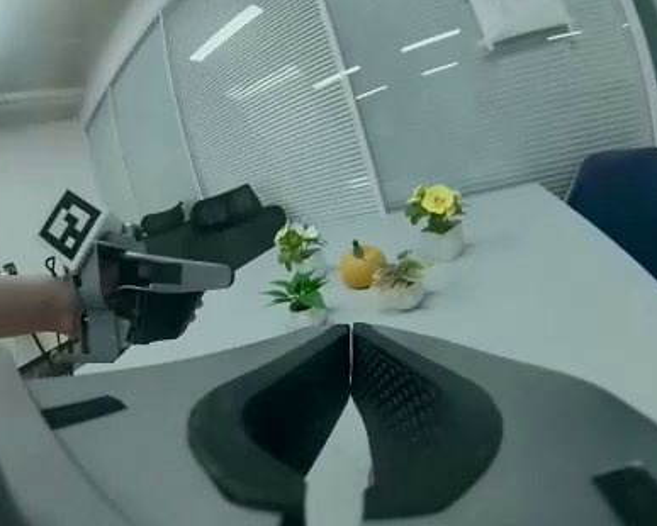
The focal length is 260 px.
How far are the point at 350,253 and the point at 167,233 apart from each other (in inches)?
57.37

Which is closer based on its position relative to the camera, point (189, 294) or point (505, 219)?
point (189, 294)

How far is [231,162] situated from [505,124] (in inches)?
51.23

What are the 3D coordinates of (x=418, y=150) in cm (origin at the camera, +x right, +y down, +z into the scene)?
(33.7, -41.2, 85.0)

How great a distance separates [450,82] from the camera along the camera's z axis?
68.1 cm

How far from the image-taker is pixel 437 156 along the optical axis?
0.832 m

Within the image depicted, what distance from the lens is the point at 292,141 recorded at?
1.058 meters

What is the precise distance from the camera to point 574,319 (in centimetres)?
23.2

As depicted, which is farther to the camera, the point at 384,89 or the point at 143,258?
the point at 384,89

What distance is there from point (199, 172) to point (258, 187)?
0.507 metres

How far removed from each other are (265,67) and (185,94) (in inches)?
26.30

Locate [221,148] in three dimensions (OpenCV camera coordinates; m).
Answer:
(-0.608, -0.609, 1.275)

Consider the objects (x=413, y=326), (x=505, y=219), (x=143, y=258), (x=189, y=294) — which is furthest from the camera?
(x=505, y=219)

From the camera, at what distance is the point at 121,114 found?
1.705 meters

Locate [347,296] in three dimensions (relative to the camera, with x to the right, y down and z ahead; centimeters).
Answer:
(3.6, 6.6, 51.3)

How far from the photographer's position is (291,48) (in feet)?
2.799

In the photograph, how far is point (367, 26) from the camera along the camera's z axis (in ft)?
2.278

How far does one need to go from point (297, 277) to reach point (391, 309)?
0.165 metres

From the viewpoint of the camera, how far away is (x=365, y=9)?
0.660 metres

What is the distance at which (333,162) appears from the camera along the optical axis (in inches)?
39.95

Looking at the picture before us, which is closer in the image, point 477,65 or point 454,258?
point 454,258

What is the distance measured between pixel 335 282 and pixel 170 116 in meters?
1.666

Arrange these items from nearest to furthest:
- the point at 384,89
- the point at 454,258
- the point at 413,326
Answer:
the point at 413,326, the point at 454,258, the point at 384,89
